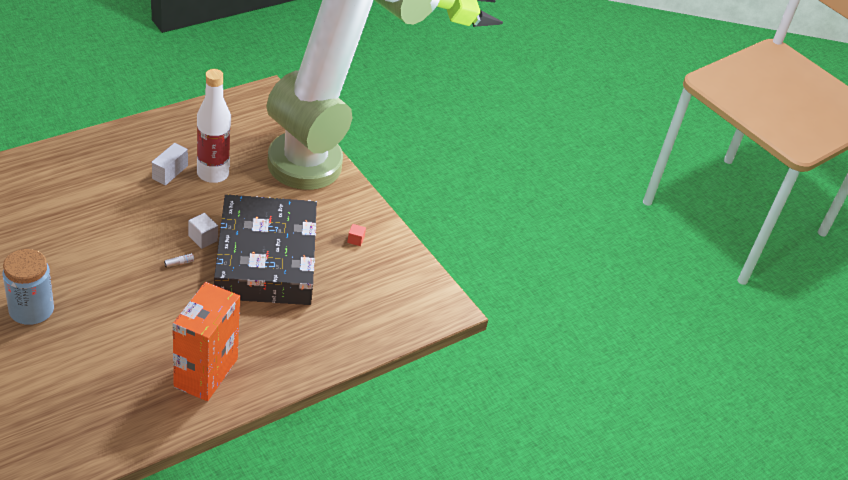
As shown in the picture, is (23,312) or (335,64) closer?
(23,312)

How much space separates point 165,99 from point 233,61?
291 mm

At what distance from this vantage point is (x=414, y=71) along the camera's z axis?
3.871 meters

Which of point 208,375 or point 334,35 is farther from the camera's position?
point 334,35

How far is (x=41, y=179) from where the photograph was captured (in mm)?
2172

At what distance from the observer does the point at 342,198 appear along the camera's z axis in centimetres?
224.5

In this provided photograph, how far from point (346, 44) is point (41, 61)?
1.883 m

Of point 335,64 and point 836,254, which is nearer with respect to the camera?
point 335,64

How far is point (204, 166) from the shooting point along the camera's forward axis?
7.227ft

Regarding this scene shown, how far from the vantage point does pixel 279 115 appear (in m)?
2.179

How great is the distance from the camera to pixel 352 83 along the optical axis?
12.403 ft

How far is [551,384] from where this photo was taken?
118.27 inches

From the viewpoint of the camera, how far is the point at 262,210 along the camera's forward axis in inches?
83.25

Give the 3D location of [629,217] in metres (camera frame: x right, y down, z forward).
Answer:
(0.608, -0.067, 3.501)

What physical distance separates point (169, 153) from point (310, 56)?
0.332 meters

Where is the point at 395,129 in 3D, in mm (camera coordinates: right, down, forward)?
(-88, -341, 3645)

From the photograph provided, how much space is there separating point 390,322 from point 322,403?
2.902 feet
